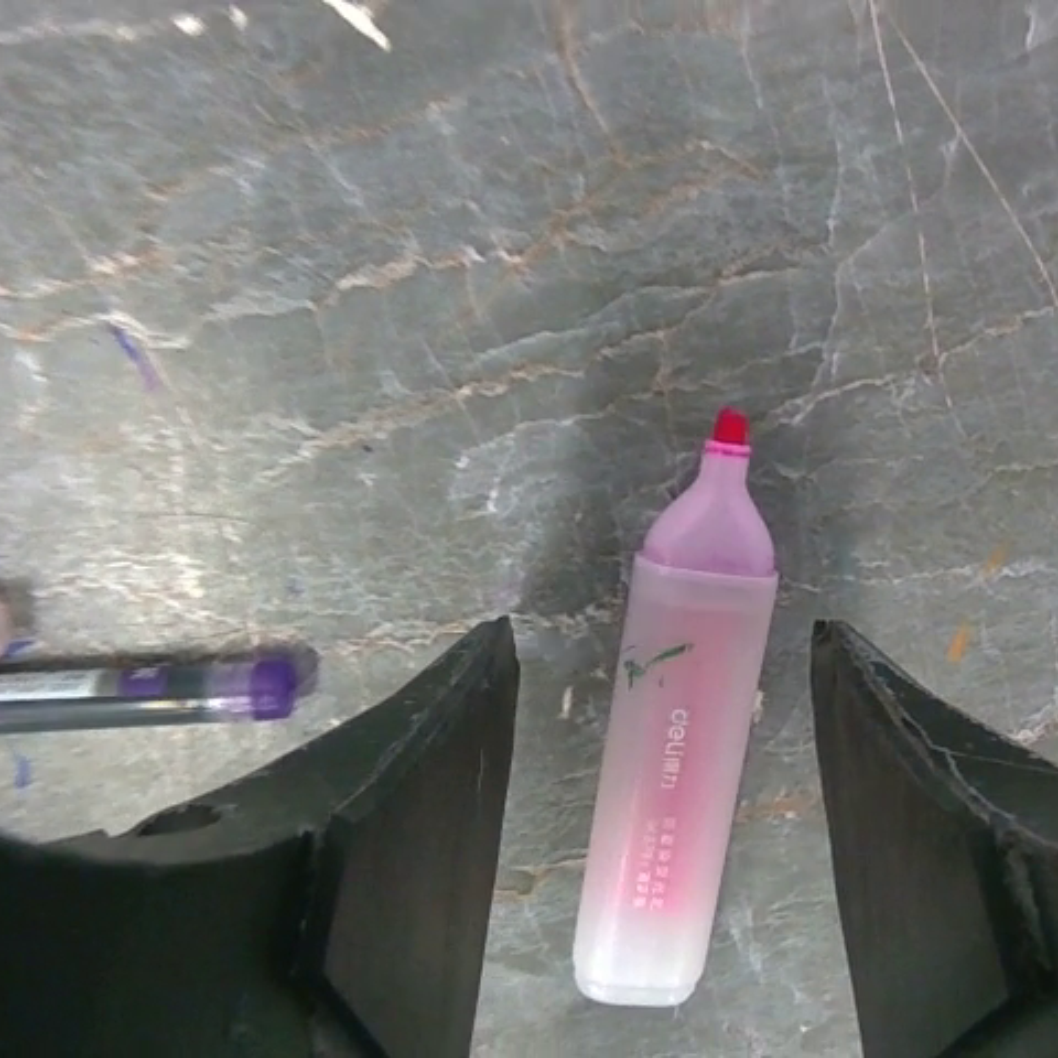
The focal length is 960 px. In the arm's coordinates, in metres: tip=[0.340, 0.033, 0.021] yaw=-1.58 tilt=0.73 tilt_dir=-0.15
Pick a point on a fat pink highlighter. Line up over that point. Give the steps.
Fat pink highlighter: pixel (702, 594)
Spot straight below the gripper: (663, 638)
Offset right in the picture ~ 0.006 m
Offset up in the picture ~ 0.007 m
Picture right, in the arm's axes = (cos(yaw), sin(yaw)) = (cos(-1.58), sin(-1.58)) = (-0.009, -1.000)
Picture up, in the arm's axes = (-sin(yaw), cos(yaw)) = (1.000, -0.009)
Move = offset right * picture right + offset up * picture up = 0.006 * (-0.009, -1.000) + 0.007 * (1.000, -0.009) = (0.007, -0.006) m
Target = tip + move = (0.340, 0.033) + (0.007, -0.006) = (0.347, 0.027) m
Length of the move = sqrt(0.007**2 + (-0.006)**2) = 0.009 m
Lined up before the move (within 0.02 m)? 0.009 < 0.02, so yes
